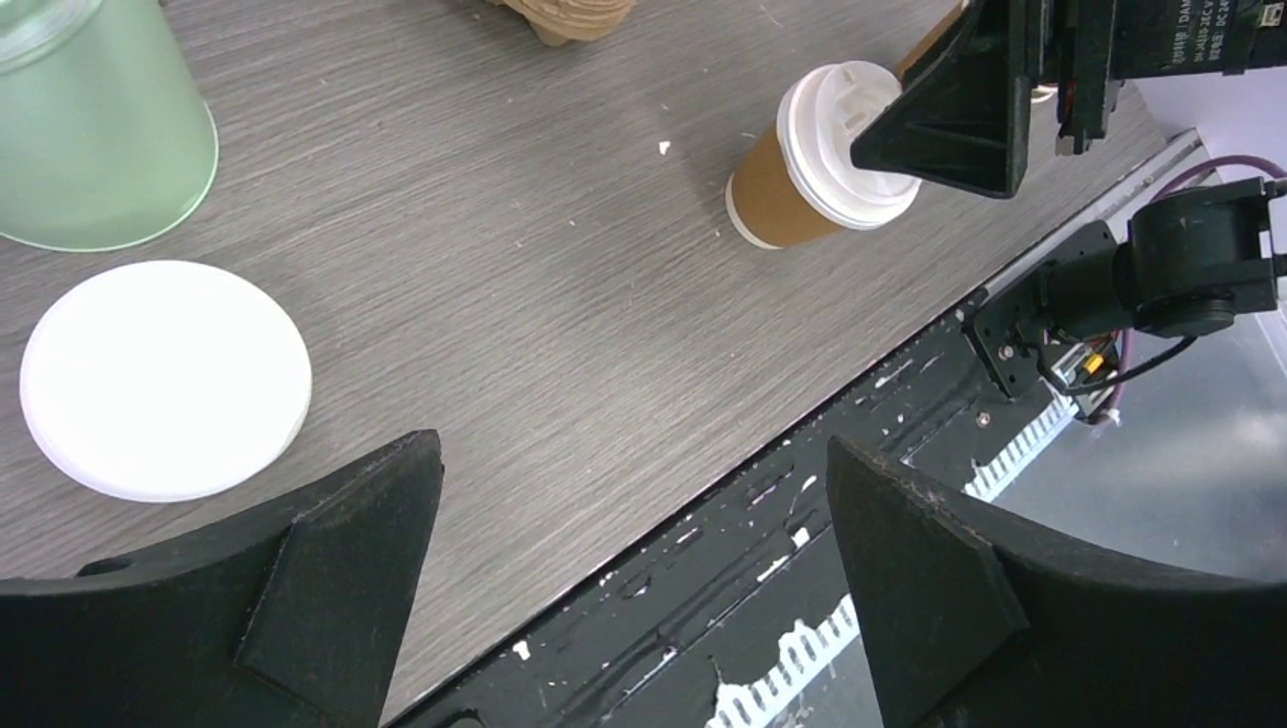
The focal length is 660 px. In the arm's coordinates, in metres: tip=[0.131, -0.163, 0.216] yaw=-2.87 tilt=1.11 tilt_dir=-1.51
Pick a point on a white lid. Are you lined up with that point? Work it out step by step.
White lid: pixel (167, 370)
Spot straight below the gripper: (484, 475)
Offset right in the image ~ -0.129 m
Offset up in the image ~ 0.036 m
Image right, in the arm's axes = (cos(yaw), sin(yaw)) = (cos(-2.87), sin(-2.87)) = (-0.963, -0.268)
Image up, in the arm's axes = (-sin(yaw), cos(yaw)) = (0.268, -0.963)
Move = offset right * image right + offset up * image up = -0.129 * (-0.963, -0.268) + 0.036 * (0.268, -0.963) = (0.134, 0.000) m
Target = tip + move = (0.131, -0.163) + (0.134, 0.000) = (0.265, -0.163) m
Distance to move = sqrt(0.134**2 + 0.000**2) = 0.134 m
Lined up (within 0.02 m)? 0.134 >= 0.02, so no
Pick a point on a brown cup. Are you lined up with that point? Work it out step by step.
Brown cup: pixel (770, 211)
Spot straight below the gripper: (484, 475)
Offset right in the image ~ 0.149 m
Offset up in the image ~ 0.152 m
Image right, in the arm's axes = (cos(yaw), sin(yaw)) = (cos(-2.87), sin(-2.87)) = (-0.963, -0.268)
Image up, in the arm's axes = (-sin(yaw), cos(yaw)) = (0.268, -0.963)
Move = offset right * image right + offset up * image up = 0.149 * (-0.963, -0.268) + 0.152 * (0.268, -0.963) = (-0.103, -0.186) m
Target = tip + move = (0.131, -0.163) + (-0.103, -0.186) = (0.028, -0.349) m
Distance to move = sqrt((-0.103)**2 + (-0.186)**2) = 0.213 m
Lined up (within 0.02 m)? 0.213 >= 0.02, so no
